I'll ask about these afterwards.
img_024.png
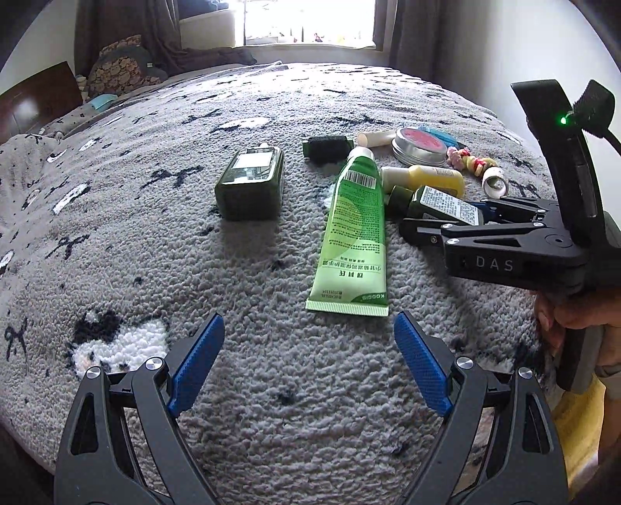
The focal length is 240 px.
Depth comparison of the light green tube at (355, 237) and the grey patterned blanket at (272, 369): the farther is the light green tube.
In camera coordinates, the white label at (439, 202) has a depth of 164 millimetres.
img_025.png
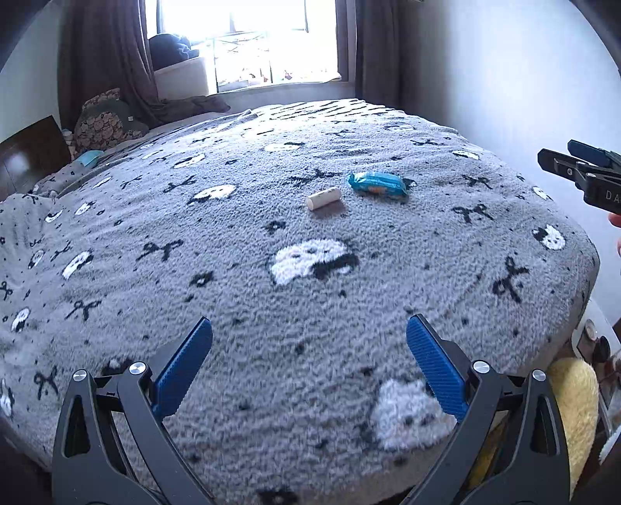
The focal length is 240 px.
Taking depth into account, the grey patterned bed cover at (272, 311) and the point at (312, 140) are 493 millimetres apart.
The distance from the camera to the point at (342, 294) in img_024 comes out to 131 millimetres.
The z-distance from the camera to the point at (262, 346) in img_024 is 118 millimetres.
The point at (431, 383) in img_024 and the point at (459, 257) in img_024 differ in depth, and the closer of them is the point at (431, 383) in img_024.
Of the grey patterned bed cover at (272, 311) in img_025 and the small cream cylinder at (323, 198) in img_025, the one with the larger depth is the small cream cylinder.
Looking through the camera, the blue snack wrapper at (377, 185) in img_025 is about 358 millimetres away.
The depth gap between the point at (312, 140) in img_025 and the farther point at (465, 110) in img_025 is 558 millimetres.
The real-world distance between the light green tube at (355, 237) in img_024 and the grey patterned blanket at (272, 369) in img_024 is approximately 97 millimetres.
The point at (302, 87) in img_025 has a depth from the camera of 1411 millimetres.
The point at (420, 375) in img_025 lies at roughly 156 millimetres from the camera.
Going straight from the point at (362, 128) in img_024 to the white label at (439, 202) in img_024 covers 202 millimetres.
